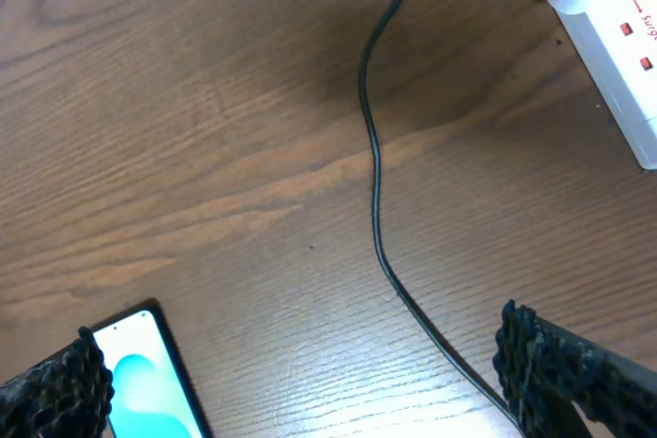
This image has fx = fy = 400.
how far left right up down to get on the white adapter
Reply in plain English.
For a straight-on approach to the white adapter, shift the end effector 18.8 cm right and 7.5 cm up.
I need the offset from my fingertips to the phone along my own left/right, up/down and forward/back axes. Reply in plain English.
The move that takes the tool tip to the phone, in its own frame, is 10.3 cm left, 18.4 cm down and 14.0 cm forward.
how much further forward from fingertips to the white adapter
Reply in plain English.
For the fingertips to be even with the white adapter, the arm must advance 17.2 cm.
